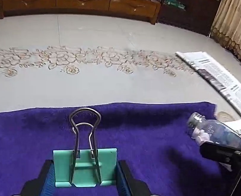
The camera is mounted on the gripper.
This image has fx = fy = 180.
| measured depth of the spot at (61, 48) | 38.1 cm |
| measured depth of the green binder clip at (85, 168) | 10.7 cm |
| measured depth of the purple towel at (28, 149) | 18.2 cm |
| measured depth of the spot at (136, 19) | 205.0 cm |
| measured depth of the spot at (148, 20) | 210.1 cm |
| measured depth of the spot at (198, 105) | 28.3 cm |
